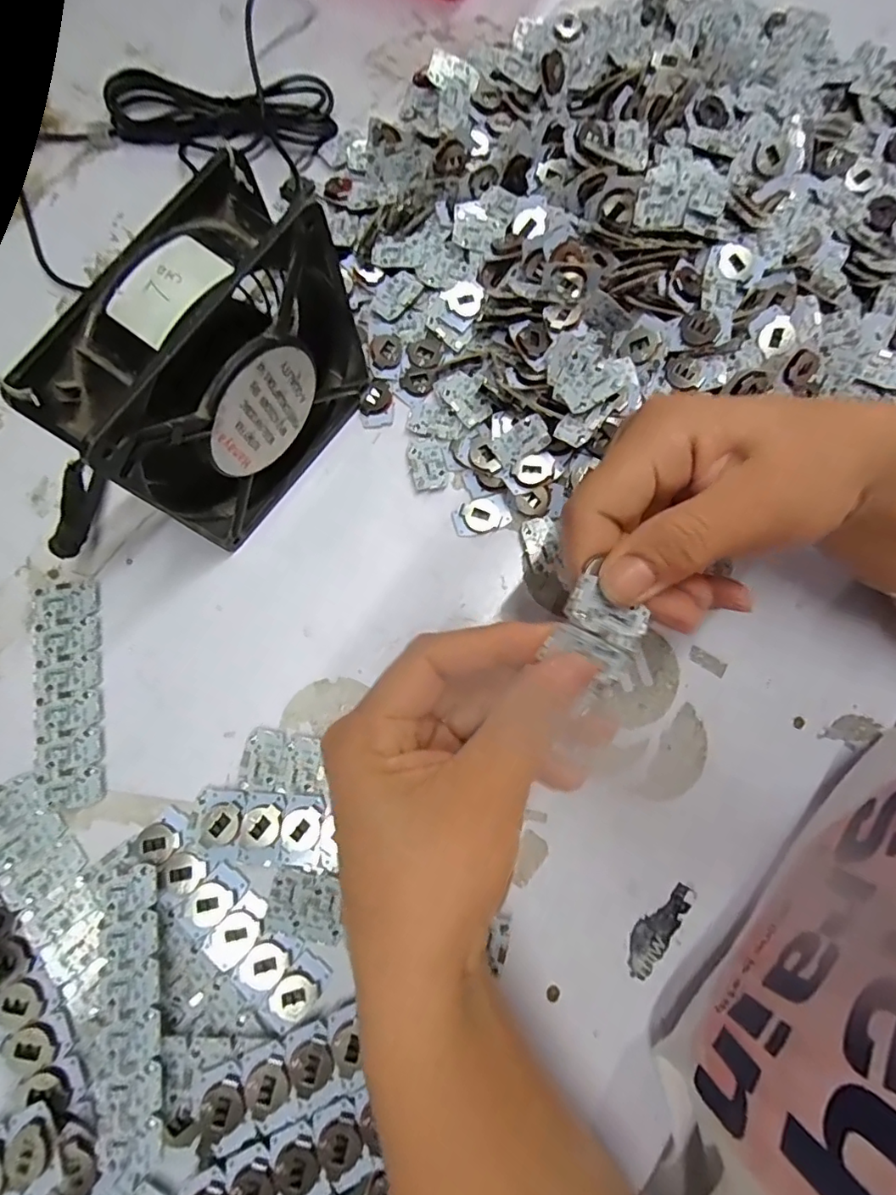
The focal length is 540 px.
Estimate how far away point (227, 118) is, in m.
0.33
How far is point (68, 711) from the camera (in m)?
0.26
